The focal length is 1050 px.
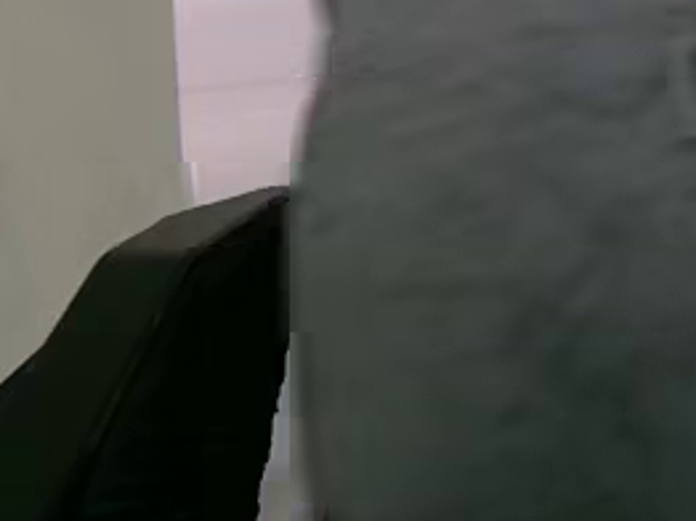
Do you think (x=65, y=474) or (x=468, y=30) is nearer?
(x=65, y=474)

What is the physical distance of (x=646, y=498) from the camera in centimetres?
6.6

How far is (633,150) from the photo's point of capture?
0.078m

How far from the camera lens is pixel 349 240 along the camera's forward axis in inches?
3.10

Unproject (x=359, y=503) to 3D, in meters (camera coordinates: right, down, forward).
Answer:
(0.001, 0.016, 0.071)

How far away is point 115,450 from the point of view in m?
0.068

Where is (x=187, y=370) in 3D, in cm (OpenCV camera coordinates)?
(-1.1, 0.8, 7.8)

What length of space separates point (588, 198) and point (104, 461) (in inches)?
1.46

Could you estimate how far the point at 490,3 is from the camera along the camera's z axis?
0.091 meters

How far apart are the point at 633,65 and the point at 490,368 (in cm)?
2.8

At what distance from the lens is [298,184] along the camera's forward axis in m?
0.085

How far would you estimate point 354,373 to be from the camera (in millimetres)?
74

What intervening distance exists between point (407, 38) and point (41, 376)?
4.0cm

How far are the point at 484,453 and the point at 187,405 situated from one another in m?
0.022

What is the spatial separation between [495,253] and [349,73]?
22 mm

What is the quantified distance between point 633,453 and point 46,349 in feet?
0.129

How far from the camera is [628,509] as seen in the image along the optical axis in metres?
0.066

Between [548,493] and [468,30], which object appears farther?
[468,30]

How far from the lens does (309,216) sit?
0.081 metres

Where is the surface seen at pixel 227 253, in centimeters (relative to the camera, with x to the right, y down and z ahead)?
(-0.9, -0.1, 8.4)
